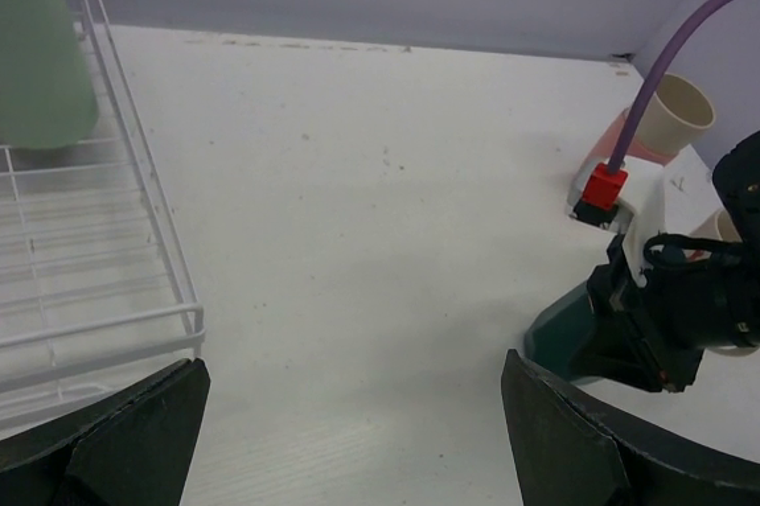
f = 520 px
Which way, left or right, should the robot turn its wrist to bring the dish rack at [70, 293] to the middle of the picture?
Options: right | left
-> left
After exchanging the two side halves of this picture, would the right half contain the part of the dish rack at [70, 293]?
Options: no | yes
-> yes
